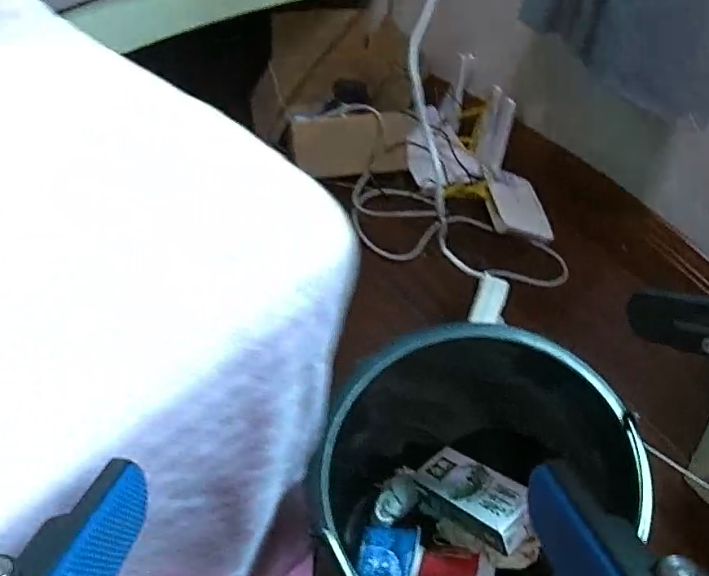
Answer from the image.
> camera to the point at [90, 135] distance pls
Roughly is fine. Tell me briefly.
The depth of the point at [90, 135] is 0.16 m.
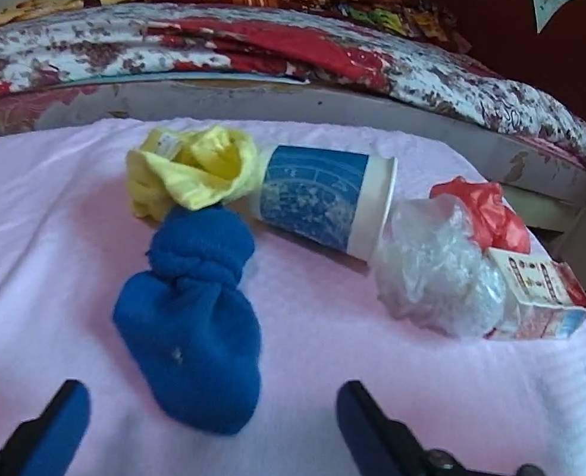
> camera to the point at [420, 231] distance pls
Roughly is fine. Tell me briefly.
The depth of the point at [420, 231] is 0.19 m.
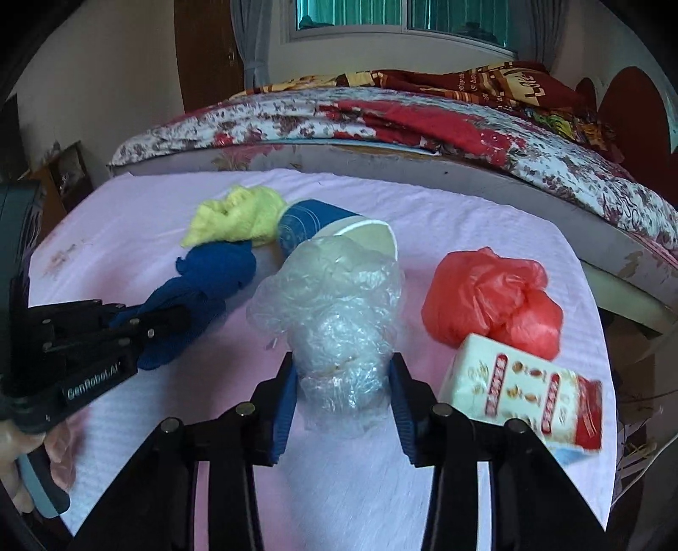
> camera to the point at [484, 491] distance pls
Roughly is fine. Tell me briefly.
The depth of the point at [484, 491] is 0.10 m.
